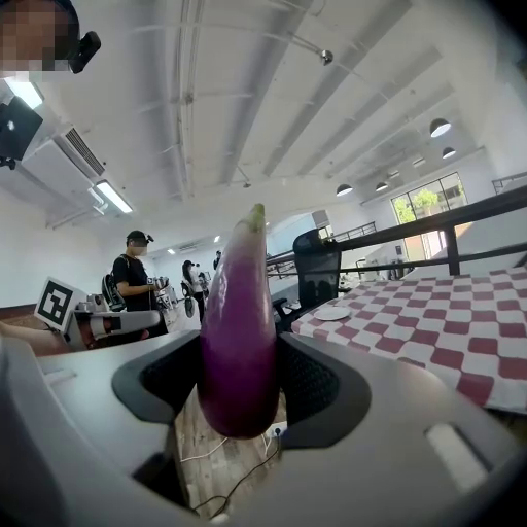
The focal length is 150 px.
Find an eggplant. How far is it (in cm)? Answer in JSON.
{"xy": [239, 329], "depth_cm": 9.0}
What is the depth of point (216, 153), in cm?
314.5
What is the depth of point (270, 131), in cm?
299.0
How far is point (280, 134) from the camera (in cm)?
318.8
